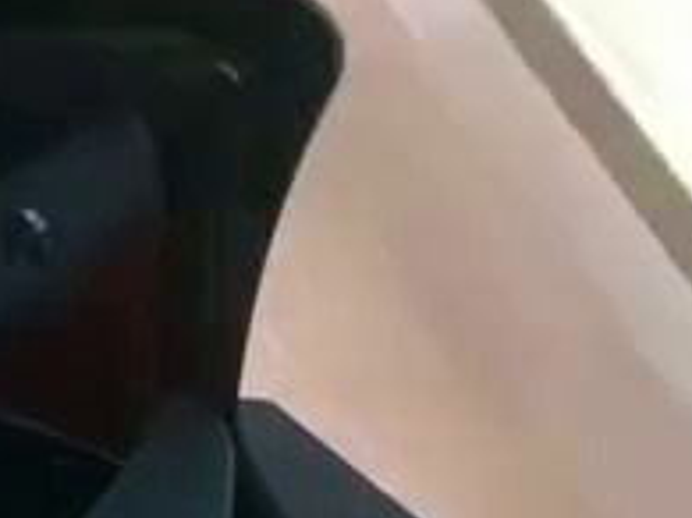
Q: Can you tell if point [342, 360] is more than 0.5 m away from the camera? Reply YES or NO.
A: NO
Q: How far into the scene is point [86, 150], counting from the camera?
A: around 12.5 cm
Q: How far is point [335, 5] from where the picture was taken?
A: around 39.7 cm
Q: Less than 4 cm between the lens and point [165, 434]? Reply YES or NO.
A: NO
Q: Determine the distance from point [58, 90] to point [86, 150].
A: around 0.7 cm
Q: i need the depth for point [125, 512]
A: around 7.8 cm
